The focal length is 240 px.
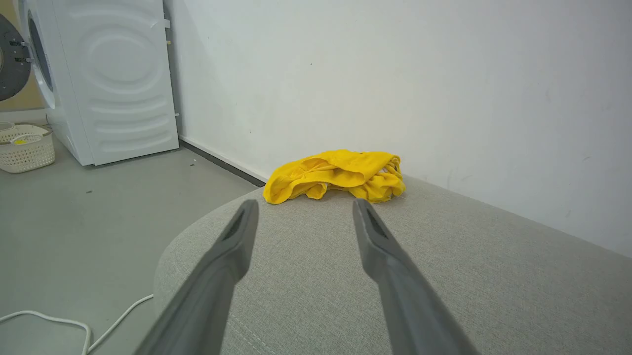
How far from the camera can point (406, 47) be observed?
25.17 inches

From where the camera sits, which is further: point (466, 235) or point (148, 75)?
point (148, 75)

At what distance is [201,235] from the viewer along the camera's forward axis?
0.352 metres

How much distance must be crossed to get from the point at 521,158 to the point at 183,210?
3.579 feet

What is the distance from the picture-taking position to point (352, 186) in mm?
414

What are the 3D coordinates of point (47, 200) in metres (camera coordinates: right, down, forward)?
(-1.061, 0.116, 0.921)

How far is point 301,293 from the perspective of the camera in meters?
0.265

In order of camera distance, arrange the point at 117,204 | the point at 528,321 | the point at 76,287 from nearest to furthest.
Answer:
the point at 528,321 → the point at 76,287 → the point at 117,204

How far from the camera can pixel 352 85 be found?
0.765m

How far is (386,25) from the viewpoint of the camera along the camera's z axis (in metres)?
0.652

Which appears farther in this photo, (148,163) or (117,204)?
(148,163)

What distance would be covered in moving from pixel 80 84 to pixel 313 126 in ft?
3.415

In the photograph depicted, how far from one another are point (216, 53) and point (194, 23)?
211 millimetres

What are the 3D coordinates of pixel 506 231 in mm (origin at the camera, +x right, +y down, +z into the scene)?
(307, 97, 380)

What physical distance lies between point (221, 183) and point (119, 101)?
63.0cm

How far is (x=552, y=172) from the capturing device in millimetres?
527

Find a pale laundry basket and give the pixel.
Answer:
(26, 147)

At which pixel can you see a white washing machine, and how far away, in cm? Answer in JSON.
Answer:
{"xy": [114, 79], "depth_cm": 110.5}

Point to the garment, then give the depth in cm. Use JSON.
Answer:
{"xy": [336, 176], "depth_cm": 43.3}

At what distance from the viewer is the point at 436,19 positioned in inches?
22.79
